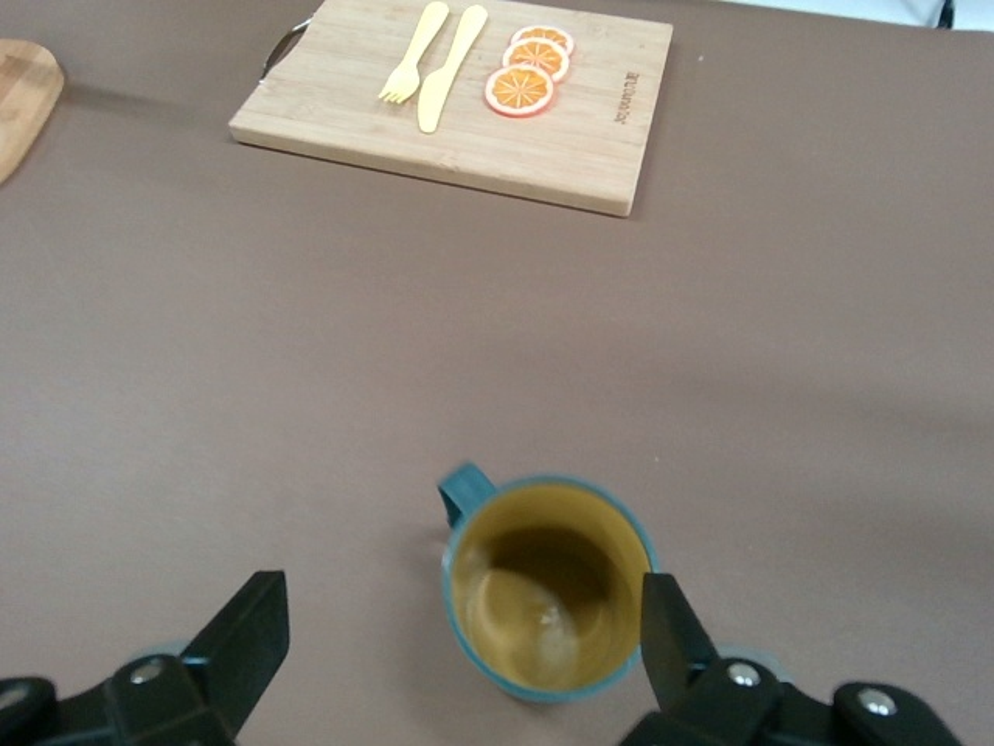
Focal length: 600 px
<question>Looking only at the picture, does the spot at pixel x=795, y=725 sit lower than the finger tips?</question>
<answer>Yep.</answer>
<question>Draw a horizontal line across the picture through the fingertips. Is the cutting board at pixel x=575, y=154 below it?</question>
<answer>Nope.</answer>
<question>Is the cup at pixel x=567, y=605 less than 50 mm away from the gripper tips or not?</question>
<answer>Nope</answer>
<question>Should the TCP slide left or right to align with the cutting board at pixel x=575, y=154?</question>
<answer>right</answer>
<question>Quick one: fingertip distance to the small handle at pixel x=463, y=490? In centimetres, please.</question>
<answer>About 9.3 cm straight-line.</answer>
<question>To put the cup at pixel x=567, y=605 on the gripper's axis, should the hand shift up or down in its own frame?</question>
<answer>Move the gripper down.</answer>
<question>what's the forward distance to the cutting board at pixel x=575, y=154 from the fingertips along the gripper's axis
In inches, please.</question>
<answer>12.4 in forward.</answer>
